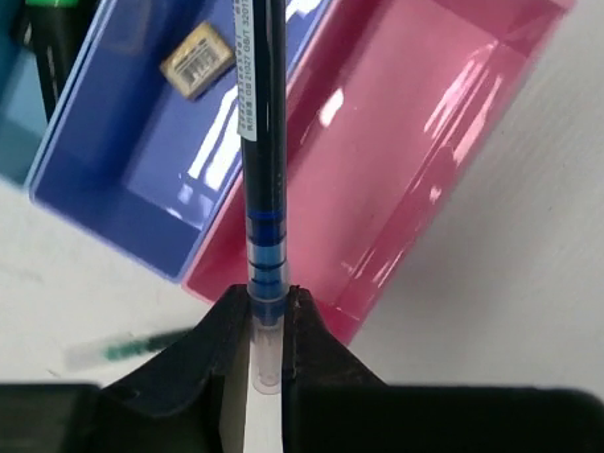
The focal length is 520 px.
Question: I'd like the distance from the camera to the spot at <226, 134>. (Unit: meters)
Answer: 0.271

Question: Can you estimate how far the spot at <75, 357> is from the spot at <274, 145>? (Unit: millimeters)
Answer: 261

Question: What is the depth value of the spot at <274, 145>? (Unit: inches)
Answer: 4.3

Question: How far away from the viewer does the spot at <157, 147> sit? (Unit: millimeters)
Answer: 275

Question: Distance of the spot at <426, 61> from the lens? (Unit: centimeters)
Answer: 25.5

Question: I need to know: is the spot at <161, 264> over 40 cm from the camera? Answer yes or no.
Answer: No.

